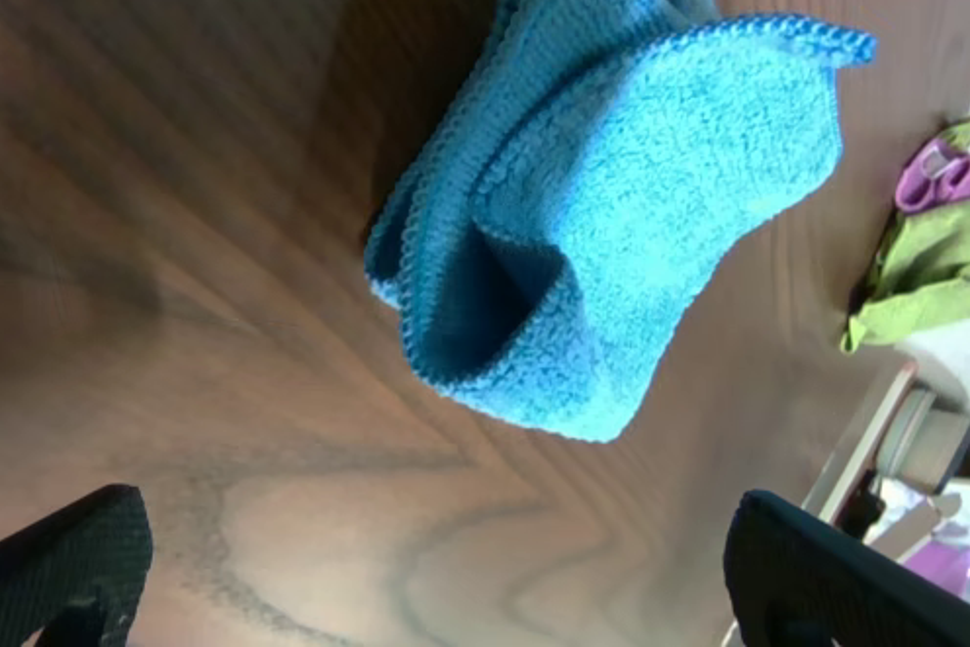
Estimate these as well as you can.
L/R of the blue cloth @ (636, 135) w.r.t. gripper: right
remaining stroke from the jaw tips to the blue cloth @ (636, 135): 3 inches
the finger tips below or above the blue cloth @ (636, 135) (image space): below
